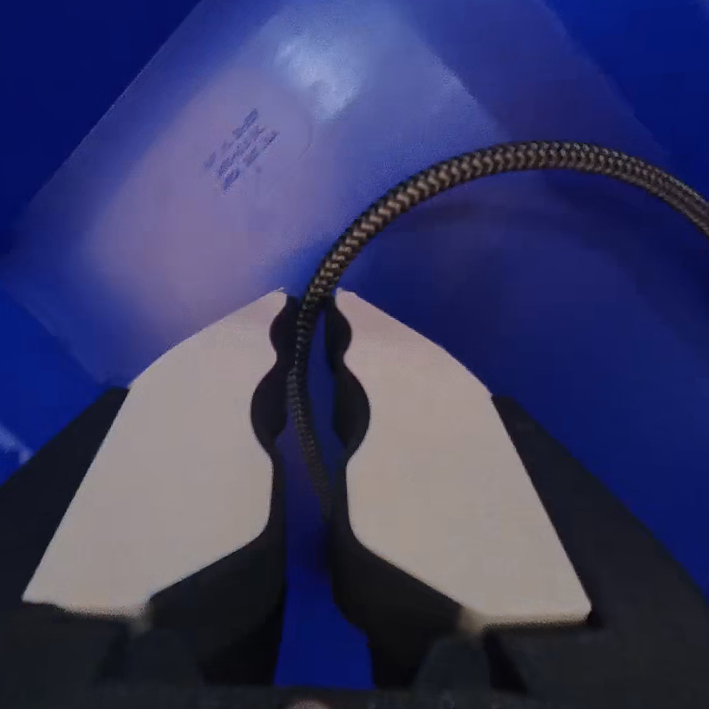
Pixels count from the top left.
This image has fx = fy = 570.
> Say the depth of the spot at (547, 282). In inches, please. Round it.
7 in
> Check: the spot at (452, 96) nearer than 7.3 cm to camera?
no
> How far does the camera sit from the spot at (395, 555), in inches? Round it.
3 in
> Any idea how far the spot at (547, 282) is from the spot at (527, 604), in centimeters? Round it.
14 cm
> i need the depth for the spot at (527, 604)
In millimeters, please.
67 mm
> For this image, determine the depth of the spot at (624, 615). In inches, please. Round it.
3 in
